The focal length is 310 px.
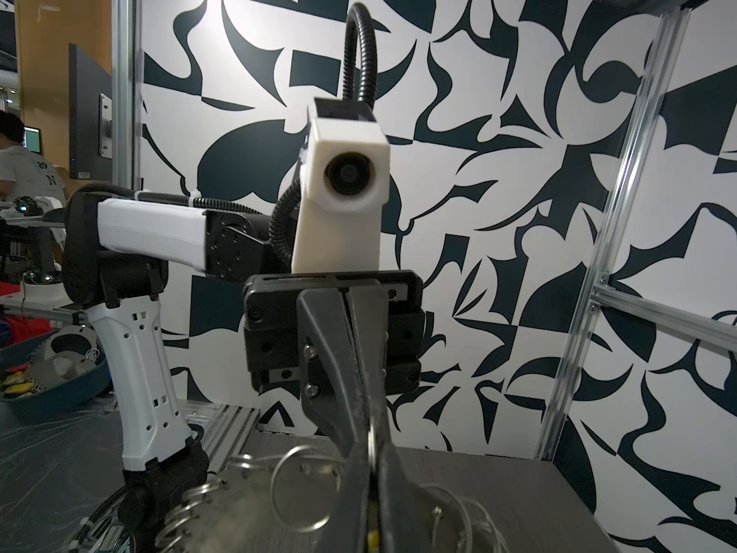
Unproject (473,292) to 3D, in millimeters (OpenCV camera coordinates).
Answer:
(246, 36, 718)

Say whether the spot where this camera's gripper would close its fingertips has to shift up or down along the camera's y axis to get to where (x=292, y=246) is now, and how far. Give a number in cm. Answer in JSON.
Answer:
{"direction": "up", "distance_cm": 7.0}

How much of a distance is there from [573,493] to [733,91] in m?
0.76

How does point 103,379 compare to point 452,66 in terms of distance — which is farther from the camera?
point 103,379

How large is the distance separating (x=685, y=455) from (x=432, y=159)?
657mm

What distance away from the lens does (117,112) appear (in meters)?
0.62

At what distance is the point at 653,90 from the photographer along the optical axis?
626mm

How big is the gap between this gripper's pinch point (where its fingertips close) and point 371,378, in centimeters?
3.0

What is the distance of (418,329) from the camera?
18.3 cm

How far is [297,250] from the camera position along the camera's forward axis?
166 millimetres

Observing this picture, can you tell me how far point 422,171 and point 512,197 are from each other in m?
0.21

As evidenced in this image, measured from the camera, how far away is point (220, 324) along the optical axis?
71.5 centimetres

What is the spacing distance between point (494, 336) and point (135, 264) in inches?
27.74

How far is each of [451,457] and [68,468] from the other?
0.72 meters

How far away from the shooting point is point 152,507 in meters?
0.39

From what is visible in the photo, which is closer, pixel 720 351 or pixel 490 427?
pixel 720 351

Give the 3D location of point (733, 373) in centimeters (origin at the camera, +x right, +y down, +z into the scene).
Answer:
(54.5, 13.5, 44.7)

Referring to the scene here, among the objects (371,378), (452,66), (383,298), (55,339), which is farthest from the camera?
(55,339)

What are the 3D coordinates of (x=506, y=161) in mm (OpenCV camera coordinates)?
(299, -234, 666)

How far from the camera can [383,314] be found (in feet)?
0.48

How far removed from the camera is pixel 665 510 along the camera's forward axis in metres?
0.50

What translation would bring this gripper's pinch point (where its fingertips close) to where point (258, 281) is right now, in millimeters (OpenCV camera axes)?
(-58, -49, 68)

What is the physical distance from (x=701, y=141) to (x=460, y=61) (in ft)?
1.48

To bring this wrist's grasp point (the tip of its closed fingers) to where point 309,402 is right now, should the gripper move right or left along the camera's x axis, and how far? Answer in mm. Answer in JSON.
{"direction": "left", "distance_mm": 31}

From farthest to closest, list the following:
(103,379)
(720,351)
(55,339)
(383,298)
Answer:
(55,339), (103,379), (720,351), (383,298)

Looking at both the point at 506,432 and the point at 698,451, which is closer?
the point at 698,451

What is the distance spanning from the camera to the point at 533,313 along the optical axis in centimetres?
73.2
